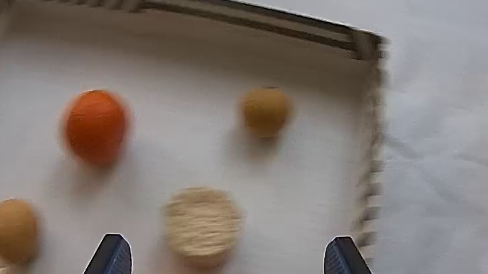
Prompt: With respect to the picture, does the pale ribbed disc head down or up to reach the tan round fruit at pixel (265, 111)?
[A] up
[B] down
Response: [A]

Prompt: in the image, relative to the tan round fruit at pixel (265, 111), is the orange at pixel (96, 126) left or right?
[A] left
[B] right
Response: [A]

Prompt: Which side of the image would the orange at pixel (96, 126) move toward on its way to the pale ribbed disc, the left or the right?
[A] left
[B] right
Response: [B]

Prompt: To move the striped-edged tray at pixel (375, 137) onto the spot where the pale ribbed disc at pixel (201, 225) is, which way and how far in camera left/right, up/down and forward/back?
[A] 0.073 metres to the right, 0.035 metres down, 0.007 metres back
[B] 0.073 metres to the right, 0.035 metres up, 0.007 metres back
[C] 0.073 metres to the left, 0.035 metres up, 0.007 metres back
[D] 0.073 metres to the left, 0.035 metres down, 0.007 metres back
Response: [D]

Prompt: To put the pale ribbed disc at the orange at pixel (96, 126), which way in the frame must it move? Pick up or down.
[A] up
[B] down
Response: [A]

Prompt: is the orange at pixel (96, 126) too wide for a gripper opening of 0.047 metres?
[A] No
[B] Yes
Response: [A]

